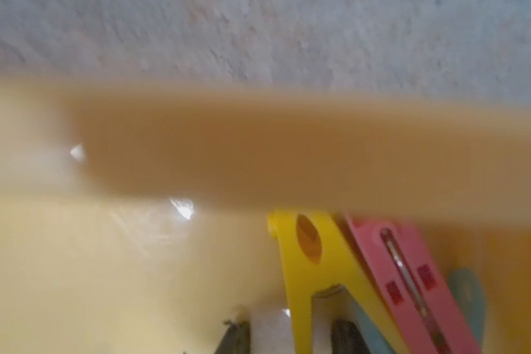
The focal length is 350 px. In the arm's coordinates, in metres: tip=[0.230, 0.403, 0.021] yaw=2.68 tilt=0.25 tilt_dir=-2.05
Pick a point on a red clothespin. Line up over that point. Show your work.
Red clothespin: at (421, 294)
Where the gripper would land: (294, 334)
Offset right in the image ≈ 0.028 m
Offset up in the image ≈ 0.023 m
Image right, in the arm's axes = (cos(yaw), sin(yaw)) = (cos(2.68), sin(2.68)) = (-0.895, 0.445)
Image up, in the arm's axes = (-sin(yaw), cos(yaw)) = (-0.445, -0.895)
Move = offset right · image right + offset up · image up = 0.028 · (-0.895, 0.445) + 0.023 · (-0.445, -0.895) = (-0.035, -0.008) m
Target = tip + move = (0.230, 0.403) + (-0.035, -0.008) = (0.195, 0.395) m
Distance to move = √((-0.035)² + (-0.008)²) = 0.036 m
Lined up to begin with (within 0.02 m)? 0.036 ≥ 0.02, so no
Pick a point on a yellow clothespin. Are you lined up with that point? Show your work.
Yellow clothespin: at (314, 267)
Where the gripper would land: (294, 334)
Offset right in the image ≈ 0.005 m
Offset up in the image ≈ 0.024 m
Image right, in the arm's axes = (cos(yaw), sin(yaw)) = (cos(2.68), sin(2.68)) = (-0.895, 0.445)
Image up, in the arm's axes = (-sin(yaw), cos(yaw)) = (-0.445, -0.895)
Move = offset right · image right + offset up · image up = 0.005 · (-0.895, 0.445) + 0.024 · (-0.445, -0.895) = (-0.015, -0.019) m
Target = tip + move = (0.230, 0.403) + (-0.015, -0.019) = (0.215, 0.384) m
Distance to move = √((-0.015)² + (-0.019)²) = 0.024 m
Lined up (within 0.02 m)? 0.024 ≥ 0.02, so no
